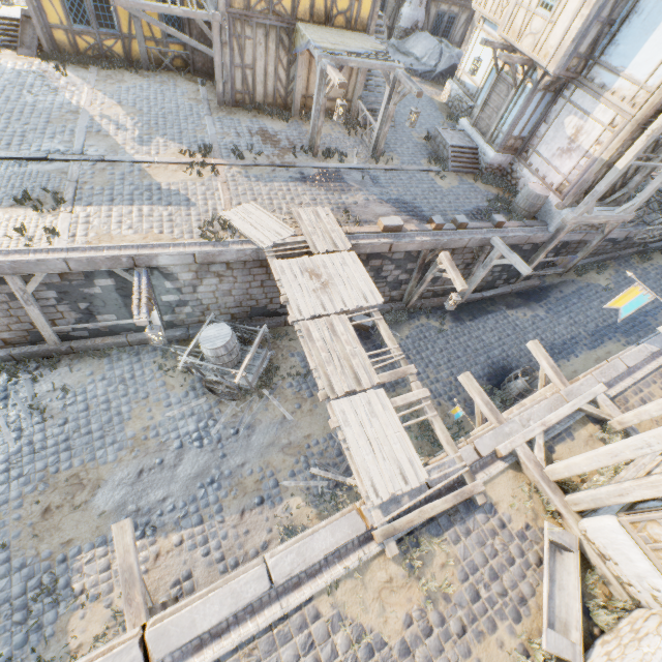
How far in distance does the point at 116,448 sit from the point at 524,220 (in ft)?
52.6

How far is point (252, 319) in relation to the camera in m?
11.5

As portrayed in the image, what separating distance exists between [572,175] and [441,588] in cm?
1401

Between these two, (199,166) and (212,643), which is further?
(199,166)

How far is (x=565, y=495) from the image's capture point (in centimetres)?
666

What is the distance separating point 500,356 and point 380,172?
8771 mm

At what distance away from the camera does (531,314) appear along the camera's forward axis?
47.7 feet

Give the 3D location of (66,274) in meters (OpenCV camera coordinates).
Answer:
(-6.69, -1.43, 8.38)

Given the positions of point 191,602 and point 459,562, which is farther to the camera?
point 459,562

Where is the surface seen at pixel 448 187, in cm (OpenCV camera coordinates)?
(481, -587, 1357)

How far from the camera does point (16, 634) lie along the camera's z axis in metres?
6.53

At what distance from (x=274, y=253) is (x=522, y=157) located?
11966 mm

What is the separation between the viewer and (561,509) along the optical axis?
6496 millimetres

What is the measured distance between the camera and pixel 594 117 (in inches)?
445

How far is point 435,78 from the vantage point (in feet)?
68.7

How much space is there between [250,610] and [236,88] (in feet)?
54.4

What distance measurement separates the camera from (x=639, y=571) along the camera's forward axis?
556cm

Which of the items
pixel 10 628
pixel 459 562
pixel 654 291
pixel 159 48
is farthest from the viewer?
pixel 654 291

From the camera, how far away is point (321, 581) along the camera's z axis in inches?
207

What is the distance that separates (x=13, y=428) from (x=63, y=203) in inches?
238

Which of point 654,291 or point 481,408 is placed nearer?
point 481,408

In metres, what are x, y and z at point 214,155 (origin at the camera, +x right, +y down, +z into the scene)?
(-4.07, -6.13, 11.58)

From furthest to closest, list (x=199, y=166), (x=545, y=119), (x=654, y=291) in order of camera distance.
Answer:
(x=654, y=291) → (x=545, y=119) → (x=199, y=166)
